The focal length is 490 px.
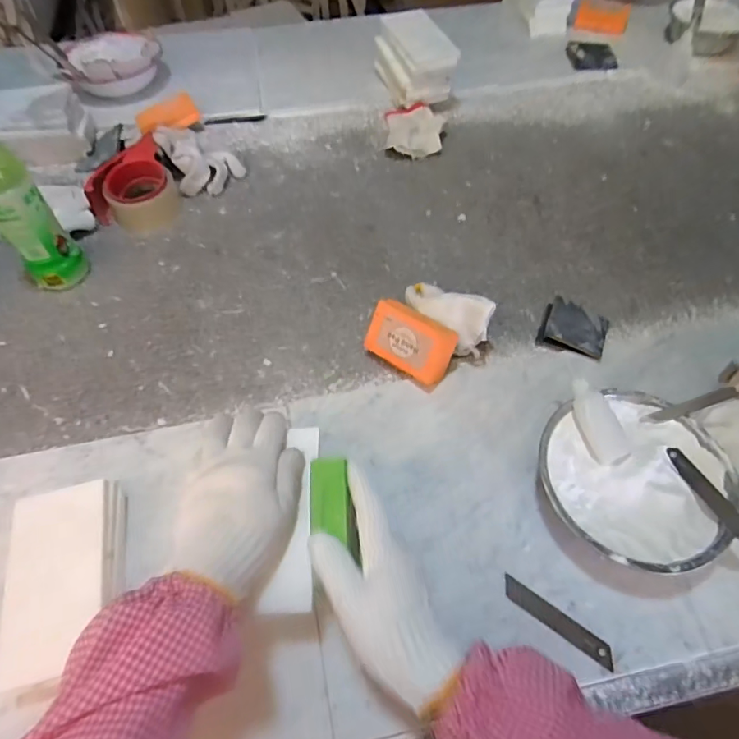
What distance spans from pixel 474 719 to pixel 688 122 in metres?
1.000

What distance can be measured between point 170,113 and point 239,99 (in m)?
0.147

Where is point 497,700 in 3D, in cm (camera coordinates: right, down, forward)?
(7.7, 20.0, 29.9)

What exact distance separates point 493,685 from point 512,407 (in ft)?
0.934

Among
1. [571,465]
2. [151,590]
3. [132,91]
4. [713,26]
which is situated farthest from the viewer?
[713,26]

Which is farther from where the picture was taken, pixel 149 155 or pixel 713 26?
pixel 713 26

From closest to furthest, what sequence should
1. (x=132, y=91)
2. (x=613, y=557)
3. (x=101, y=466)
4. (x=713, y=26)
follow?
(x=613, y=557) → (x=101, y=466) → (x=132, y=91) → (x=713, y=26)

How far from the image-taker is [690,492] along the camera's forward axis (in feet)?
1.426

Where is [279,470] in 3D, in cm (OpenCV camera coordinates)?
(-7.2, 8.1, 39.5)

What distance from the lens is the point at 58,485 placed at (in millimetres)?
480

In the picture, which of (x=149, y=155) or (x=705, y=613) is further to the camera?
(x=149, y=155)

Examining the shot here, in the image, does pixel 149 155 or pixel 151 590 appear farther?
pixel 149 155

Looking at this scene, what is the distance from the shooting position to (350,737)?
1.247 ft

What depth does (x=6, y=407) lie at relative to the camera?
54.5 centimetres

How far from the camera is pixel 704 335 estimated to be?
0.594m

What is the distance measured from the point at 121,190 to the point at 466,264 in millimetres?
493

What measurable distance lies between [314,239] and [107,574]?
1.555 feet

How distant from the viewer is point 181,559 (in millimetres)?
331

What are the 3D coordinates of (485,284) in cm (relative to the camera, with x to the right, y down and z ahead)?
(15.2, -11.1, 64.5)

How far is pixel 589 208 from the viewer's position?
0.728 meters

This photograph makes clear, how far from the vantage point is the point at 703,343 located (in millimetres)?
585

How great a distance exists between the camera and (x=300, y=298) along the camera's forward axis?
2.061ft

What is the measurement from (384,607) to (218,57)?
3.433 ft
